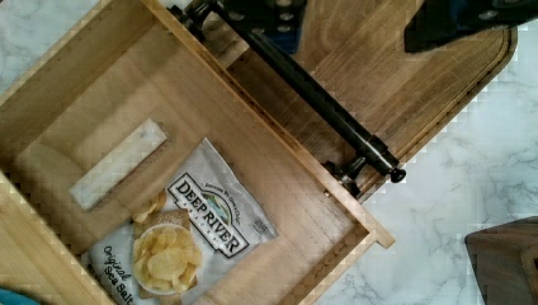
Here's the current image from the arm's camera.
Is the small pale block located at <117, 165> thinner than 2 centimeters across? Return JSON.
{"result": false}
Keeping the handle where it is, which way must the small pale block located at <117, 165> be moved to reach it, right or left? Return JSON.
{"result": "right"}
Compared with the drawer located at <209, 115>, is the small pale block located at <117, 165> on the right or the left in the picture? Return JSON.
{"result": "left"}
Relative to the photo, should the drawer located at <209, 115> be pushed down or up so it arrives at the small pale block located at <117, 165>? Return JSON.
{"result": "down"}
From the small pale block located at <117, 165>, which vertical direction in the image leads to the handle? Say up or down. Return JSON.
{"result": "up"}
